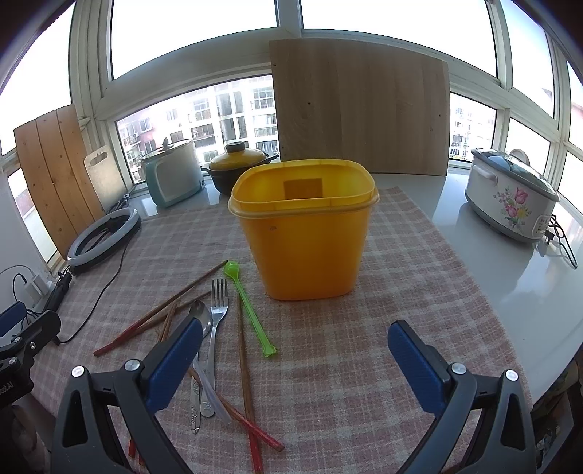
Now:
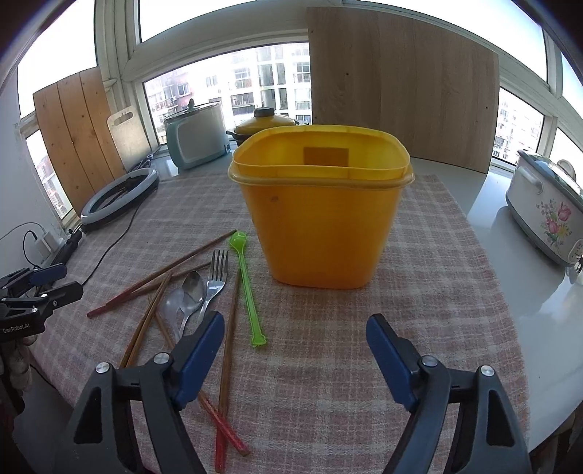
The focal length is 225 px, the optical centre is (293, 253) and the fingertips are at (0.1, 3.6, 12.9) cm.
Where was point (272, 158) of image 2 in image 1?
[257, 193]
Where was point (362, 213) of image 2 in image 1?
[342, 231]
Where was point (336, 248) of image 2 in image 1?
[324, 263]
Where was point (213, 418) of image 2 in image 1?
[243, 425]
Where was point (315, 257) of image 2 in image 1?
[307, 272]
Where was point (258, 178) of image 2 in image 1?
[260, 213]
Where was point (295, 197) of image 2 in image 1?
[287, 225]
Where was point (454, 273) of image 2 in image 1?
[425, 269]
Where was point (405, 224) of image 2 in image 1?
[375, 235]
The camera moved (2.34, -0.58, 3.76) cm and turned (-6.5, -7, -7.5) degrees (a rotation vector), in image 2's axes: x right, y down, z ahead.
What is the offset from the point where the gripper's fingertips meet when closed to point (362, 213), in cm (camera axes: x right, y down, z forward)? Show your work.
In image 1: (342, 231)
Lens distortion: too large to triangulate
Depth by eye: about 15.2 cm
Right of the camera: about 4.9 cm
Down from the camera: about -2.9 cm
From the fingertips = (right, down, depth) - fingertips = (4.9, -2.9, 15.2) - (0.1, 3.6, 12.9) = (4.8, -6.5, 2.3) cm
Between the fingers? no
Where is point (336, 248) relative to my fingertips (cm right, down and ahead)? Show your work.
In image 1: (324, 263)
Lens distortion: small
With the camera's turn undone = (324, 263) rotated by (6.5, 7, 7.5) degrees = (353, 243)
Shift in x = 353 - 336 = 17 px
Pixels from centre = 353 - 293 = 60 px
Depth = (focal length * move right - pixels from centre * move ahead) / shift = (225 * 2.34 - 60 * 3.76) / 17 = (526.5 - 225.6) / 17 = 300.9 / 17 = 17.7 cm
Right of the camera = (x - centre x) * depth / focal length = (336 - 293) * 17.7 / 225 = 3.4 cm
Down from the camera = (y - centre y) * depth / focal length = (248 - 253) * 17.7 / 225 = -0.4 cm
From the fingertips = (right, down, depth) - fingertips = (3.4, -0.4, 17.7) - (0.1, 3.6, 12.9) = (3.3, -4.0, 4.8) cm
Between the fingers? no
